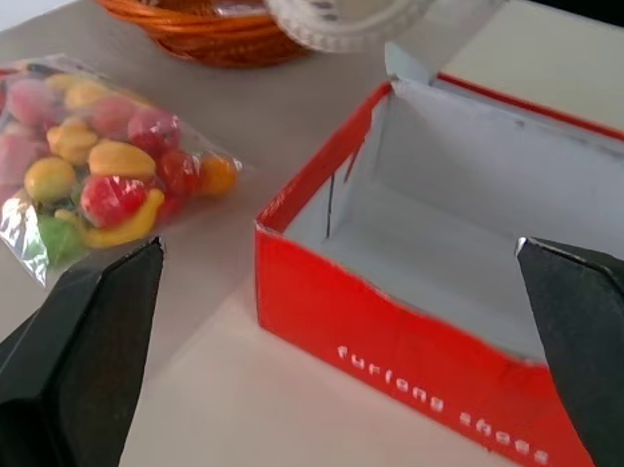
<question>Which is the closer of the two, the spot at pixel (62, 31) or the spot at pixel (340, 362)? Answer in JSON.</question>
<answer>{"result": "spot at pixel (340, 362)"}</answer>
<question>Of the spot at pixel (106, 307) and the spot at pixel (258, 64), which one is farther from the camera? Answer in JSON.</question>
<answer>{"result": "spot at pixel (258, 64)"}</answer>
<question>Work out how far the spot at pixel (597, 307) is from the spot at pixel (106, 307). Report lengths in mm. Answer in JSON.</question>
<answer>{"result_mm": 71}</answer>
